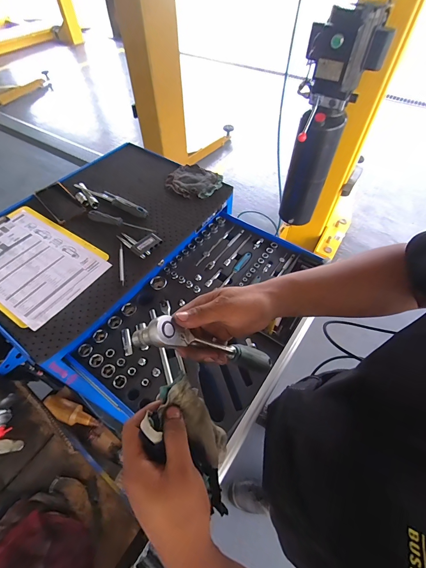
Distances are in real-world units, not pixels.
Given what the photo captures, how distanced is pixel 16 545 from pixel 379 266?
0.737 meters

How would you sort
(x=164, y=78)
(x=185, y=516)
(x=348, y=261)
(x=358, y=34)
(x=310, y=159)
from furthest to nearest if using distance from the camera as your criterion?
(x=164, y=78) → (x=310, y=159) → (x=358, y=34) → (x=348, y=261) → (x=185, y=516)

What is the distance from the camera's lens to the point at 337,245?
5.468 ft

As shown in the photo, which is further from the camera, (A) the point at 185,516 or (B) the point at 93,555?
(B) the point at 93,555

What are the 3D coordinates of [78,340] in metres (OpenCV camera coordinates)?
(-0.303, 0.127, 0.629)

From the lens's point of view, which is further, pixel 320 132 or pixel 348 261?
pixel 320 132

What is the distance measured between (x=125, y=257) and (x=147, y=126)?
1.558 m

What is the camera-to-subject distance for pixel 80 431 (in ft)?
4.022

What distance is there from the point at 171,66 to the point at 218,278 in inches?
60.76

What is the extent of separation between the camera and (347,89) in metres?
0.946

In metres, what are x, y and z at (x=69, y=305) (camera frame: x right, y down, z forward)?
(-0.313, 0.045, 0.606)

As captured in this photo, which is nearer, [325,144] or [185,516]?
[185,516]

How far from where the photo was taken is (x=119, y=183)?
0.855 m

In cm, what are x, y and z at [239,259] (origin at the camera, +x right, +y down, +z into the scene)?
(7.4, -6.9, 78.4)

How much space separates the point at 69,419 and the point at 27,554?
2.684 feet

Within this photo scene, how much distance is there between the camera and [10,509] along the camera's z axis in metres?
0.521

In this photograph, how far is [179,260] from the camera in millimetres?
773

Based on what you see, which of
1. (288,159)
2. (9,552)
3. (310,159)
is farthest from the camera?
(288,159)

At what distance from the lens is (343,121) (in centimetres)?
102.9

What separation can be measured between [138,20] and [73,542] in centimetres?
195.0

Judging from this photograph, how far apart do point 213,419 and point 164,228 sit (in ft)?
1.542

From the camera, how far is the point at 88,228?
733 mm

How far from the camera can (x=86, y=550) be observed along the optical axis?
49.3cm
